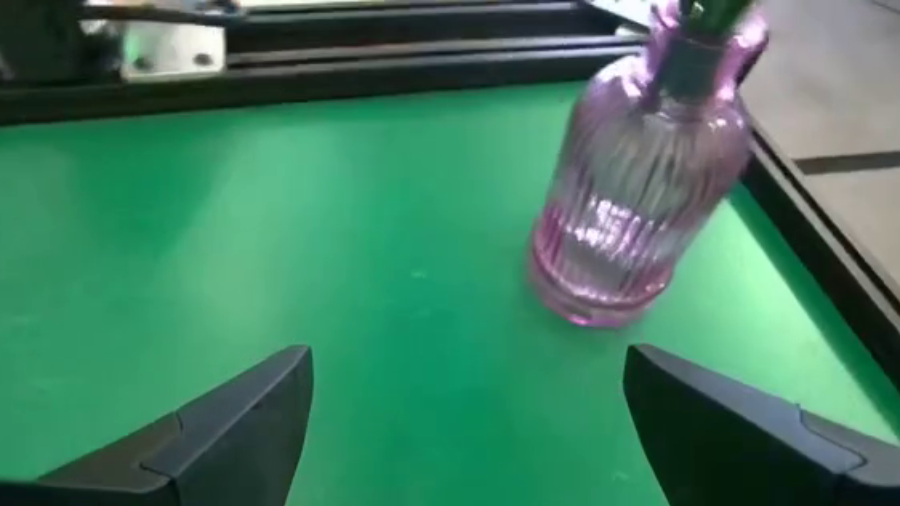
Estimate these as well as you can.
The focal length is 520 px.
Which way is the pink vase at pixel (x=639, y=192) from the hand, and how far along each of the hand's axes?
Right: 5.8 centimetres, up: 2.3 centimetres, forward: 7.7 centimetres
